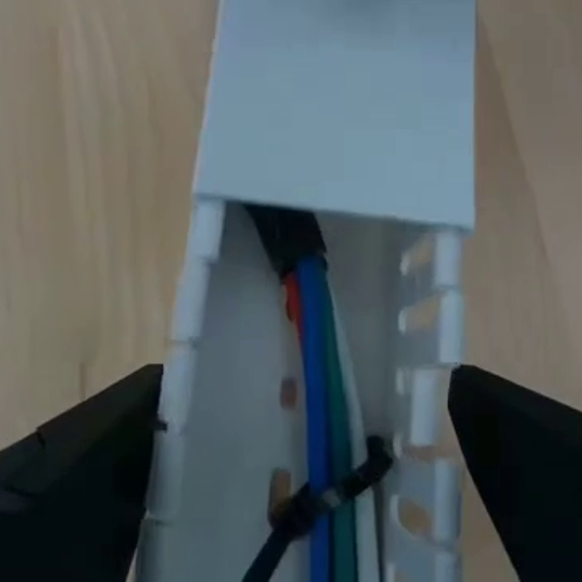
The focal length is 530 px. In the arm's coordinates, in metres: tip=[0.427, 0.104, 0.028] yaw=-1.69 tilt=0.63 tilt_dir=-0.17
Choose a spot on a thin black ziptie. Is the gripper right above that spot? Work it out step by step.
Thin black ziptie: pixel (335, 492)
Going straight down, the gripper lands at: (314, 392)
Offset right in the picture ≈ 0.005 m
Offset up in the picture ≈ -0.023 m
Picture right, in the arm's axes = (cos(yaw), sin(yaw)) = (cos(-1.69), sin(-1.69)) = (-0.119, -0.993)
Picture up, in the arm's axes = (-sin(yaw), cos(yaw)) = (0.993, -0.119)
Move = offset right · picture right + offset up · picture up = 0.005 · (-0.119, -0.993) + (-0.023) · (0.993, -0.119) = (-0.023, -0.002) m
New position = tip + move = (0.427, 0.104) + (-0.023, -0.002) = (0.404, 0.102) m
Distance to move = √((-0.023)² + (-0.002)²) = 0.023 m
Lined up (within 0.02 m)? 0.023 ≥ 0.02, so no
